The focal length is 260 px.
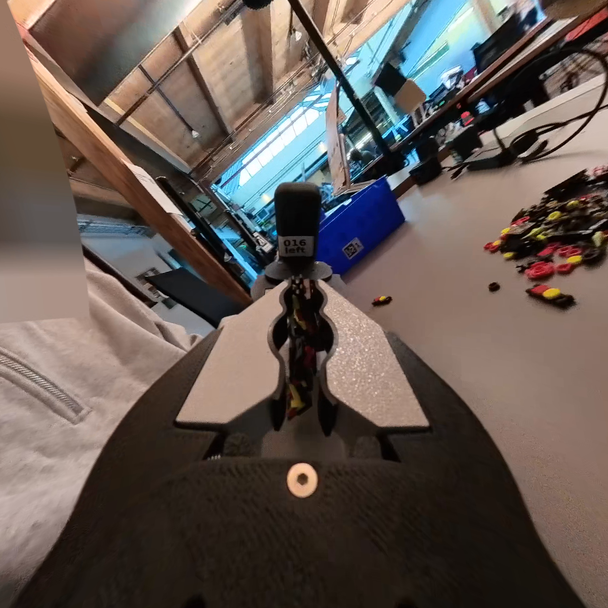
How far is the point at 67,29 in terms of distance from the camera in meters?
1.700

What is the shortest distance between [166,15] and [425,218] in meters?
2.537

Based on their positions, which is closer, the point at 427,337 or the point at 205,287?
the point at 427,337

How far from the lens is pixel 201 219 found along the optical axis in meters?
0.870

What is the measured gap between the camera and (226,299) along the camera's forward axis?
149.1cm

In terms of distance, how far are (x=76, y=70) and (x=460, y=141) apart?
101.25 inches

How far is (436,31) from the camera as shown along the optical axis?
16.368 ft

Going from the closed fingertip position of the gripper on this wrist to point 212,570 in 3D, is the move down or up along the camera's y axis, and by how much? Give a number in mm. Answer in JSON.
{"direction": "down", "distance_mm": 56}

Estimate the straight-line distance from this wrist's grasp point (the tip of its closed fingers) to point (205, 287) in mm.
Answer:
1438

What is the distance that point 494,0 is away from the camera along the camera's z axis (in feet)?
15.065

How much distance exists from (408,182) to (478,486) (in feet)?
2.997

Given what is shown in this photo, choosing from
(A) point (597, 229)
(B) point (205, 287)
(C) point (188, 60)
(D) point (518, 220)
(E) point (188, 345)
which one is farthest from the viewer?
(C) point (188, 60)

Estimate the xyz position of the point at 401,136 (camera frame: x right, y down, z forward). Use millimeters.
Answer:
(1733, -2983, 4555)

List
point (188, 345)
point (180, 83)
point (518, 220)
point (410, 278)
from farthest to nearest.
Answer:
point (180, 83) → point (188, 345) → point (410, 278) → point (518, 220)

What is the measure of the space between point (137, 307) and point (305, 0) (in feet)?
20.825

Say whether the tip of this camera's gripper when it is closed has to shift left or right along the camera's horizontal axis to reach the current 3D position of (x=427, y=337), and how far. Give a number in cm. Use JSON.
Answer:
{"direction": "right", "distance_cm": 10.8}

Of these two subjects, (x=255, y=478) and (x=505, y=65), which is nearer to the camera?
(x=255, y=478)

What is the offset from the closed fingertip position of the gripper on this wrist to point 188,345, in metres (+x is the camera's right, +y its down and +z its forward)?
(-0.178, 0.079, 0.241)

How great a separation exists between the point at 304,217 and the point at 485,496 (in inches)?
9.46

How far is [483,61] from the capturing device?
2528mm

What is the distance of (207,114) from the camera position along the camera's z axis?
4.814 m

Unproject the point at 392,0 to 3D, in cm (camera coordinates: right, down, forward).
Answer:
(171.4, -585.8, 492.3)

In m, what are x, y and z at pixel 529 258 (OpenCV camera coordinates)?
(0.189, -0.038, 0.214)

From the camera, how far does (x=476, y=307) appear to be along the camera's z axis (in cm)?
21.0

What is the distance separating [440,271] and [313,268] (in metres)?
0.147

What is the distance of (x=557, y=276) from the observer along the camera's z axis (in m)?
0.181

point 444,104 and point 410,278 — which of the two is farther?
point 444,104
